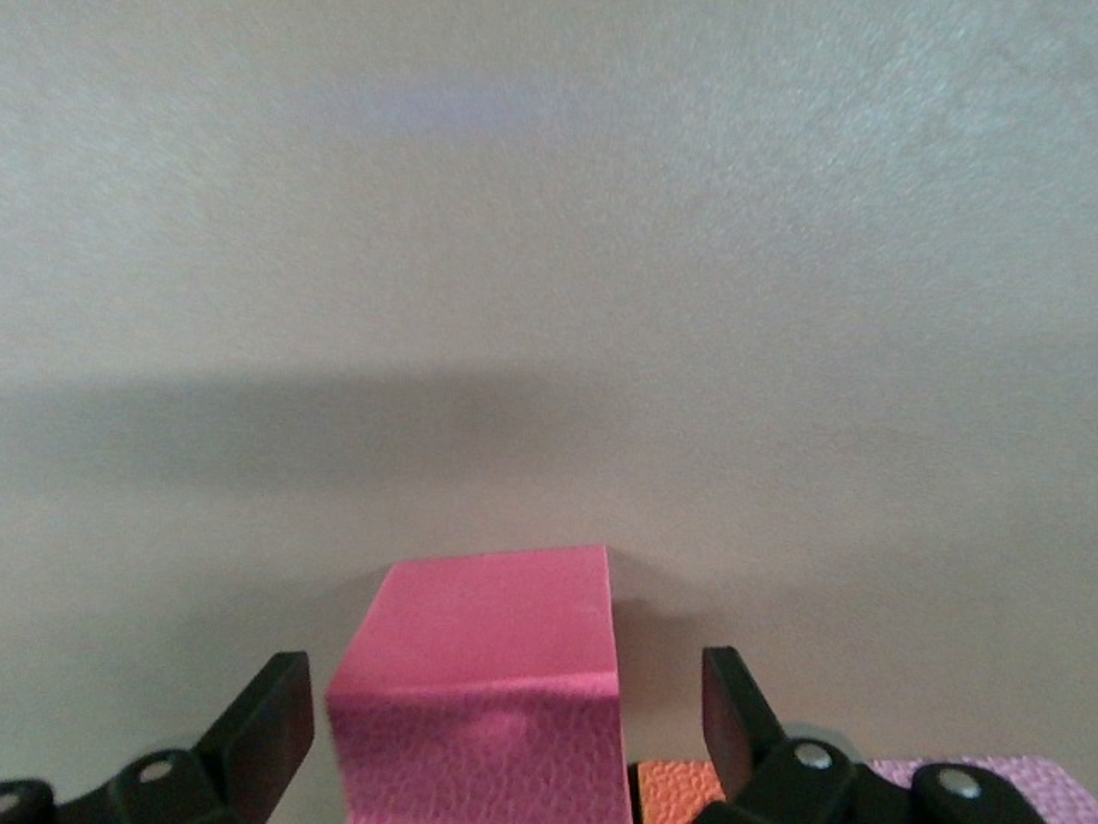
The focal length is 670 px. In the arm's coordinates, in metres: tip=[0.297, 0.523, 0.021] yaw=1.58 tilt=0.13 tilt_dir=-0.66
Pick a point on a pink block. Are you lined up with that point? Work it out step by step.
Pink block: at (1059, 790)
Where the gripper would land: (509, 656)
Gap right in the picture ~ 0.147 m
Gap up in the picture ~ -0.047 m
Picture right, in the arm's axes = (cos(yaw), sin(yaw)) = (cos(1.58), sin(1.58)) = (-0.009, 1.000)
Picture up, in the arm's axes = (-sin(yaw), cos(yaw)) = (-1.000, -0.009)
Move = gap right * picture right + gap up * picture up = 0.147 * (-0.009, 1.000) + (-0.047) * (-1.000, -0.009) = (0.046, 0.147) m
Goal = tip + move = (0.297, 0.523) + (0.046, 0.147) = (0.343, 0.670) m
Length of the move = sqrt(0.046**2 + 0.147**2) = 0.154 m
Lined up (within 0.02 m)? 0.154 >= 0.02, so no
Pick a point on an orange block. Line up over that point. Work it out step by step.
Orange block: at (678, 793)
Where the gripper would land: (509, 656)
Gap right in the picture ~ 0.045 m
Gap up in the picture ~ -0.052 m
Picture right, in the arm's axes = (cos(yaw), sin(yaw)) = (cos(1.58), sin(1.58)) = (-0.009, 1.000)
Picture up, in the arm's axes = (-sin(yaw), cos(yaw)) = (-1.000, -0.009)
Move = gap right * picture right + gap up * picture up = 0.045 * (-0.009, 1.000) + (-0.052) * (-1.000, -0.009) = (0.052, 0.045) m
Goal = tip + move = (0.297, 0.523) + (0.052, 0.045) = (0.349, 0.568) m
Length of the move = sqrt(0.052**2 + 0.045**2) = 0.069 m
Lined up before moving (within 0.02 m)? 0.069 >= 0.02, so no
